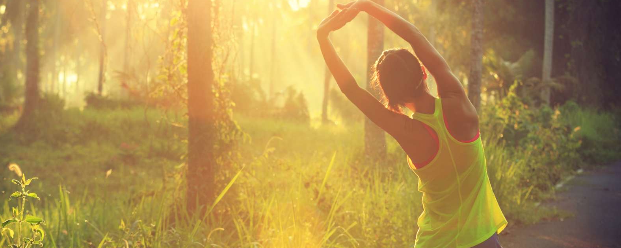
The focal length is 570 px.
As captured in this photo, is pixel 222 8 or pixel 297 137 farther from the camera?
pixel 297 137

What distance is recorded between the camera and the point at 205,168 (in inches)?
250

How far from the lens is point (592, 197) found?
10419 mm

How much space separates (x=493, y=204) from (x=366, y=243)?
127 inches

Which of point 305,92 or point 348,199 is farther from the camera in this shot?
point 305,92

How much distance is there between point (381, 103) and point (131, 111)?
21142mm

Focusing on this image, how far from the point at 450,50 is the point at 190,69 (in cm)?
2634

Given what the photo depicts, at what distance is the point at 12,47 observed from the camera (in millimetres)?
67860

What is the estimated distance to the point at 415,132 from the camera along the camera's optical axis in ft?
8.89

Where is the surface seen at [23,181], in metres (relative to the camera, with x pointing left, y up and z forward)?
(1.30, -0.26, 2.53)

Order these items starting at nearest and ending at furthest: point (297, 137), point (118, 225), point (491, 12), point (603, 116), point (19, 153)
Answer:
point (118, 225)
point (19, 153)
point (297, 137)
point (603, 116)
point (491, 12)

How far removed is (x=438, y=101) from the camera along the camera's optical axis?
267 cm

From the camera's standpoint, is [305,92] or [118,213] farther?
[305,92]

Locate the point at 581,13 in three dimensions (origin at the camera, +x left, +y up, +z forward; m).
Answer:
(-11.34, 4.65, 24.42)

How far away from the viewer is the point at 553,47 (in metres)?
28.0

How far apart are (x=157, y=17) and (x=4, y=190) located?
760 centimetres

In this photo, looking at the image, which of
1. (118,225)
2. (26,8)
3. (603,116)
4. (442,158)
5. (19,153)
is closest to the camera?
(442,158)

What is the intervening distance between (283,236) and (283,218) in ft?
2.27

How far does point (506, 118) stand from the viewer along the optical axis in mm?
12736

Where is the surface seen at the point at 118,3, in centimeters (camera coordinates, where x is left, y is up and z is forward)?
(270, 170, 793)

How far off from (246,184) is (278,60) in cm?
5462

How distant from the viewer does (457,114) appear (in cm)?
262

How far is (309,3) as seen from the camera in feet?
115
